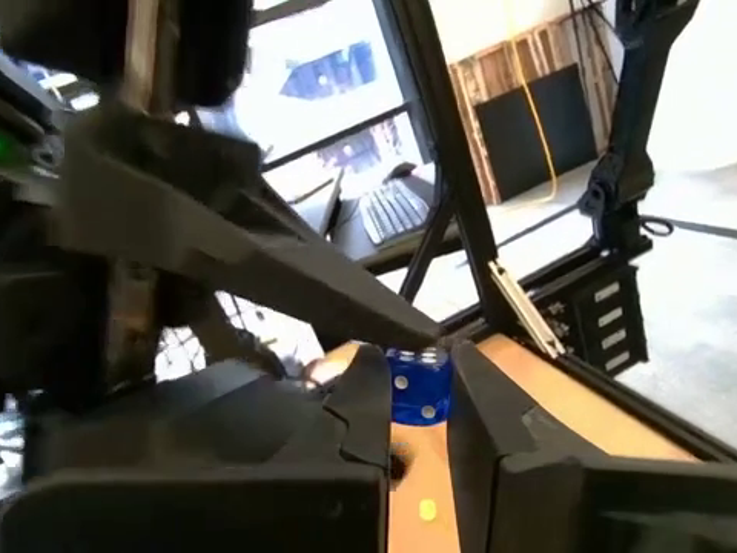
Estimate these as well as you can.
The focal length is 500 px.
**Question:** Does point [550, 182] sit beyond the 6 m mark from the camera? Answer yes or no.
**Answer:** No.

**Question:** Quick one: depth of point [728, 288], in m? Round it. Number only.
**Answer:** 2.1

**Question:** Please report the distance between the lens and point [427, 126]. (Unit: m) Round it. Number only.
**Answer:** 0.6

**Question:** Can you estimate how far point [705, 36] is from point [728, 288], in m? Round it. Number only.
**Answer:** 1.5

